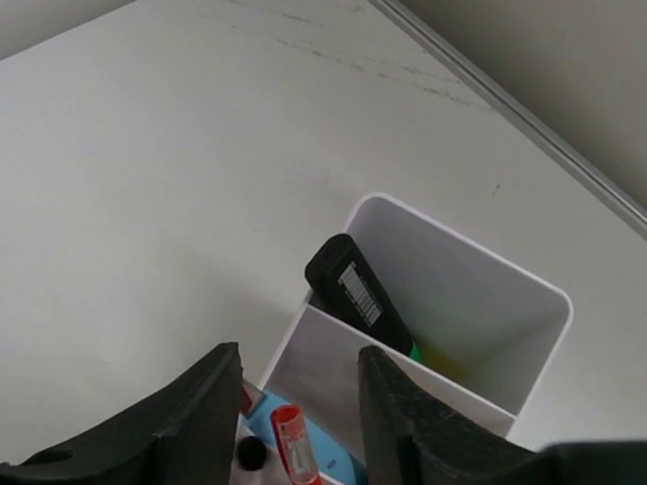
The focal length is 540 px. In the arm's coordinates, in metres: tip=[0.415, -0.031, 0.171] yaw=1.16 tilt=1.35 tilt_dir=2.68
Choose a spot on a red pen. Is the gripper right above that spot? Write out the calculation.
Red pen: at (289, 421)
Going straight down, the gripper lands at: (266, 406)
Gap right in the image ≈ 0.004 m
Gap up in the image ≈ -0.010 m
Image right, in the arm's axes = (cos(yaw), sin(yaw)) = (cos(1.16), sin(1.16)) = (0.399, 0.917)
Image up, in the arm's axes = (-sin(yaw), cos(yaw)) = (-0.917, 0.399)
Move = gap right * image right + gap up * image up = 0.004 * (0.399, 0.917) + (-0.010) * (-0.917, 0.399) = (0.011, 0.000) m
New position = tip + move = (0.415, -0.031) + (0.011, 0.000) = (0.426, -0.031) m
Length of the move = sqrt(0.011^2 + 0.000^2) = 0.011 m
Lined up (within 0.02 m)? 0.011 < 0.02, so yes
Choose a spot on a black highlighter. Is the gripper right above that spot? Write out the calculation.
Black highlighter: at (349, 292)
Going straight down, the gripper lands at: (266, 406)
Gap right in the image ≈ 0.026 m
Gap up in the image ≈ 0.040 m
Image right, in the arm's axes = (cos(yaw), sin(yaw)) = (cos(1.16), sin(1.16)) = (0.399, 0.917)
Image up, in the arm's axes = (-sin(yaw), cos(yaw)) = (-0.917, 0.399)
Move = gap right * image right + gap up * image up = 0.026 * (0.399, 0.917) + 0.040 * (-0.917, 0.399) = (-0.026, 0.040) m
New position = tip + move = (0.415, -0.031) + (-0.026, 0.040) = (0.389, 0.009) m
Length of the move = sqrt((-0.026)^2 + 0.040^2) = 0.048 m
Lined up (within 0.02 m)? 0.048 >= 0.02, so no
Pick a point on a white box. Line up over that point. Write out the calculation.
White box: at (488, 323)
Going straight down, the gripper lands at: (266, 406)
Gap right in the image ≈ 0.098 m
Gap up in the image ≈ 0.043 m
Image right, in the arm's axes = (cos(yaw), sin(yaw)) = (cos(1.16), sin(1.16)) = (0.399, 0.917)
Image up, in the arm's axes = (-sin(yaw), cos(yaw)) = (-0.917, 0.399)
Move = gap right * image right + gap up * image up = 0.098 * (0.399, 0.917) + 0.043 * (-0.917, 0.399) = (0.000, 0.107) m
New position = tip + move = (0.415, -0.031) + (0.000, 0.107) = (0.415, 0.076) m
Length of the move = sqrt(0.000^2 + 0.107^2) = 0.107 m
Lined up already (within 0.02 m)? 0.107 >= 0.02, so no
